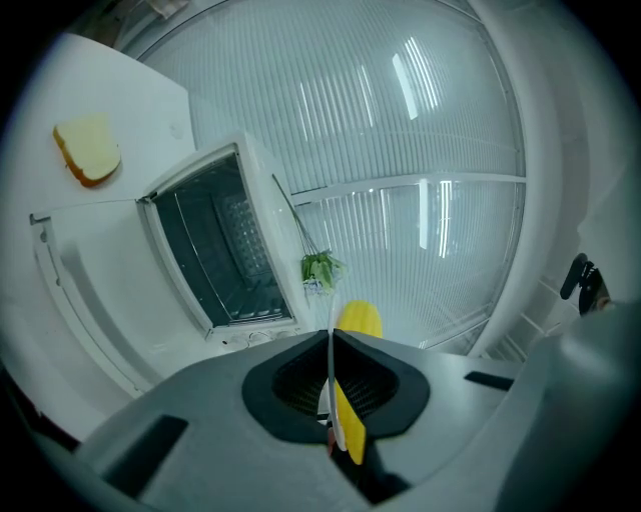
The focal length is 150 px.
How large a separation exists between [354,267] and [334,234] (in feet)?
0.51

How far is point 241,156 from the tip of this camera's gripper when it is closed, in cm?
23.8

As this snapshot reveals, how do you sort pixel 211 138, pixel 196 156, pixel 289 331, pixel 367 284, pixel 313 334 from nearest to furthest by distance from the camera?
1. pixel 313 334
2. pixel 196 156
3. pixel 289 331
4. pixel 211 138
5. pixel 367 284

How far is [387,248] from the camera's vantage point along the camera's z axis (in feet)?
1.82

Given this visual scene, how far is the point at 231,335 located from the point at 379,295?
574mm

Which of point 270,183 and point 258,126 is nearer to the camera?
point 270,183

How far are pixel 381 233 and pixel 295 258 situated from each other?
348 millimetres

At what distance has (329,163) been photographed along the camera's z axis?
42.5 cm

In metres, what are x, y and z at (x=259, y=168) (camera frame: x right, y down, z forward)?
(-0.096, -0.132, 0.198)

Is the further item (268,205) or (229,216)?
(229,216)

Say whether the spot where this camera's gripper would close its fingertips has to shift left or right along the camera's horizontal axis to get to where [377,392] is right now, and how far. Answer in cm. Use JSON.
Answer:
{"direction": "right", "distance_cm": 1.9}

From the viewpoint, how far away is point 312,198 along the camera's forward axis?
1.494 ft

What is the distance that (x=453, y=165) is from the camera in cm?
42.9

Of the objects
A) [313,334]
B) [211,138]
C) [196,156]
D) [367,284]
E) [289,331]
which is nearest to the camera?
[313,334]

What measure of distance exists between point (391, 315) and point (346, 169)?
27.06 inches

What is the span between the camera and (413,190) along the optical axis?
0.47 m

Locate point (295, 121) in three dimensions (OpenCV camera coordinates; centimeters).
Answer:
(-8.6, -41.4, 36.6)

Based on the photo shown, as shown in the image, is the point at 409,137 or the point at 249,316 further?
the point at 409,137

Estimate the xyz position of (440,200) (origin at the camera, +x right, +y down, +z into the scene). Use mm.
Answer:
(454, -220, 487)

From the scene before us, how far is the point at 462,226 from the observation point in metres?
0.54

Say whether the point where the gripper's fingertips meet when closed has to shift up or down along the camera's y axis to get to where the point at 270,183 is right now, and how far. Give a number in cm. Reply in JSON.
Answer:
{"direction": "up", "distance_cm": 18.7}

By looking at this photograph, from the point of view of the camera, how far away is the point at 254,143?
186mm

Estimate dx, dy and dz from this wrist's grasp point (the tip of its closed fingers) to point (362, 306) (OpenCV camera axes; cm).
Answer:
(3.1, -0.2, 3.8)

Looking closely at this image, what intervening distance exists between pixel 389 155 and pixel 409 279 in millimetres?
508

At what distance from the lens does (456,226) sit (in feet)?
1.75

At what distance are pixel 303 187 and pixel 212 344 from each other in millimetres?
529

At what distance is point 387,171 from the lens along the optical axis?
0.44 meters
